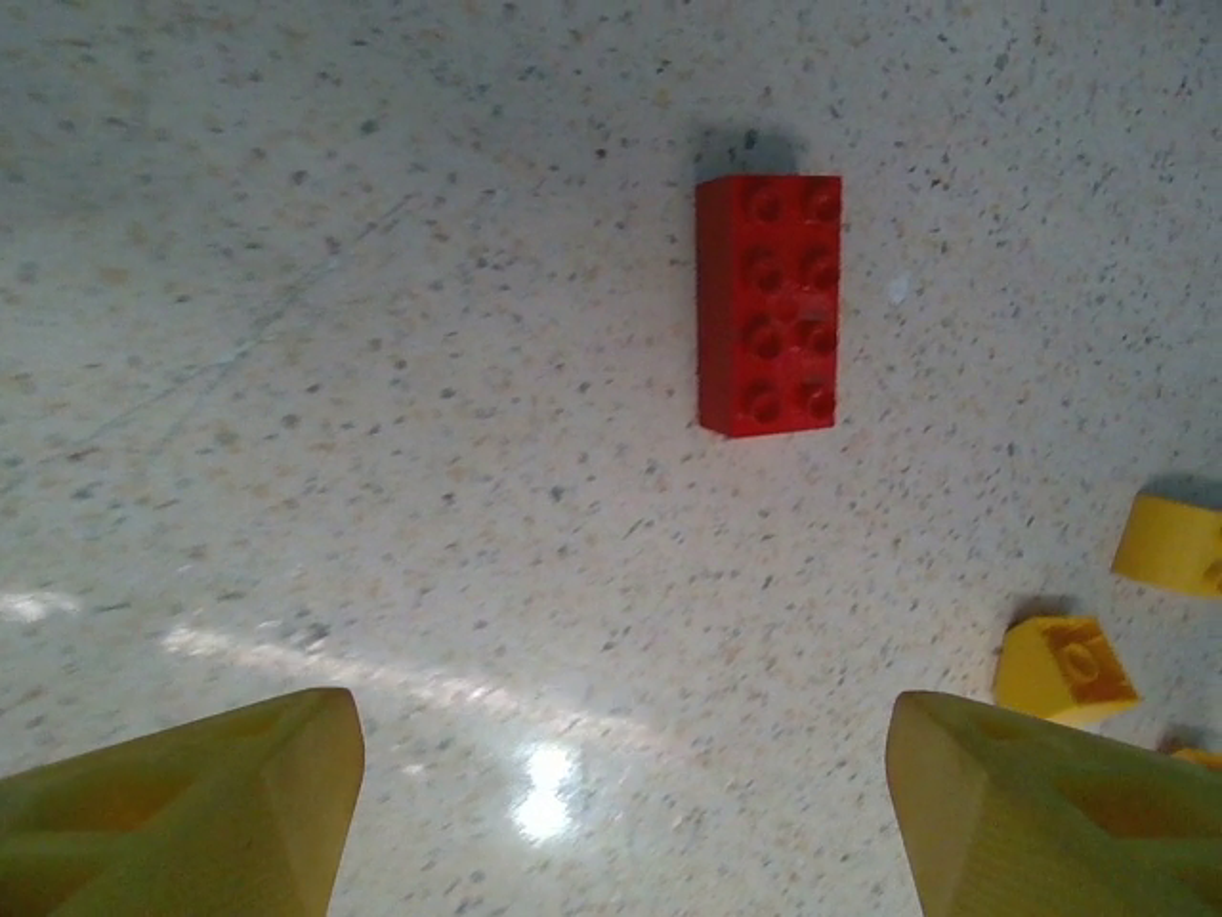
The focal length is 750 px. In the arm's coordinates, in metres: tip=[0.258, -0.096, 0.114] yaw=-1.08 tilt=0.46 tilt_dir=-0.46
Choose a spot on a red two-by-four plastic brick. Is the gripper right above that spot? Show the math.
Red two-by-four plastic brick: at (768, 306)
Where the gripper would land: (471, 511)
Offset right in the picture ≈ 0.072 m
Offset up in the picture ≈ 0.050 m
Picture right, in the arm's axes = (cos(yaw), sin(yaw)) = (cos(-1.08), sin(-1.08)) = (0.471, -0.882)
Picture up, in the arm's axes = (-sin(yaw), cos(yaw)) = (0.882, 0.471)
Move = offset right × picture right + offset up × picture up = 0.072 × (0.471, -0.882) + 0.050 × (0.882, 0.471) = (0.078, -0.040) m
Goal = tip + move = (0.258, -0.096) + (0.078, -0.040) = (0.336, -0.136) m
Length of the move = √(0.078² + (-0.040)²) = 0.088 m
Lined up (within 0.02 m)? 0.088 ≥ 0.02, so no
